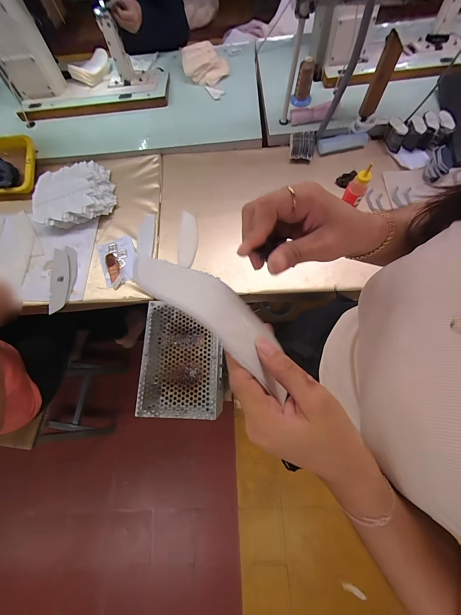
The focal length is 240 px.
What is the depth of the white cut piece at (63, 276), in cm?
70.1
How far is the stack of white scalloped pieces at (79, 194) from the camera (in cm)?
75.4
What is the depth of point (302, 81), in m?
0.753
